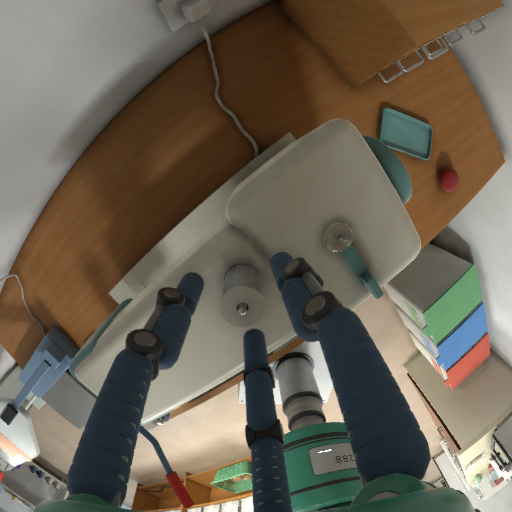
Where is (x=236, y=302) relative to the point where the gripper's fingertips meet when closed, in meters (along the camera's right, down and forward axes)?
(-0.004, -0.002, -0.003)

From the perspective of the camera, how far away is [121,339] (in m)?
0.220

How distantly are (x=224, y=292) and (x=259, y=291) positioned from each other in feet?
0.074

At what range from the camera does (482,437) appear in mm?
778

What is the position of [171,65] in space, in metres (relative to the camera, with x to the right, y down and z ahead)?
(-0.155, -0.350, 0.374)

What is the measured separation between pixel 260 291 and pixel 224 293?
24 millimetres

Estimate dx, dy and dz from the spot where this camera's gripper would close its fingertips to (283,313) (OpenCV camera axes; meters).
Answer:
(0.032, 0.018, 0.053)

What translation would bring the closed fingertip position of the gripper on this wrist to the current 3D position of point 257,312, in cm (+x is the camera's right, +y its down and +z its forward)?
(0.9, 0.5, 0.0)

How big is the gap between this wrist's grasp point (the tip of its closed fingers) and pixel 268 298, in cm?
5.1

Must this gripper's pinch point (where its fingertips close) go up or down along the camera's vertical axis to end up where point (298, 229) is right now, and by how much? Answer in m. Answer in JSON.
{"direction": "up", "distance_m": 0.051}

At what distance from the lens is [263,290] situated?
0.209 meters

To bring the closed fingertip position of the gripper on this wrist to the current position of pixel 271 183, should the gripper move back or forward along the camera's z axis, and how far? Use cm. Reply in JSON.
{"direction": "forward", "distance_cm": 2.1}

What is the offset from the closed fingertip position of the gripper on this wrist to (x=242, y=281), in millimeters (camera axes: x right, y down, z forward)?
(0, -15, 4)

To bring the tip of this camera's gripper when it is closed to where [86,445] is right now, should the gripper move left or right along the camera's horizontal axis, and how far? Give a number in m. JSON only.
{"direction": "left", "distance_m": 0.035}

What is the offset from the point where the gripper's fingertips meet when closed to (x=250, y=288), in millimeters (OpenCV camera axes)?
(5, -11, -5)

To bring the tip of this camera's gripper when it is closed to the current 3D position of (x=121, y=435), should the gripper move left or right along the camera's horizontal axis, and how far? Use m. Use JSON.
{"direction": "left", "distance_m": 0.028}

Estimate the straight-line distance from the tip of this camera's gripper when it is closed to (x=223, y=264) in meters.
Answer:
0.047

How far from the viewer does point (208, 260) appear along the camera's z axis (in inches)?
7.90

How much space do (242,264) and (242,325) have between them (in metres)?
0.051

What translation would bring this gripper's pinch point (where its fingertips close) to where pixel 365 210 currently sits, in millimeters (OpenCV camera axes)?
(95, -67, 29)
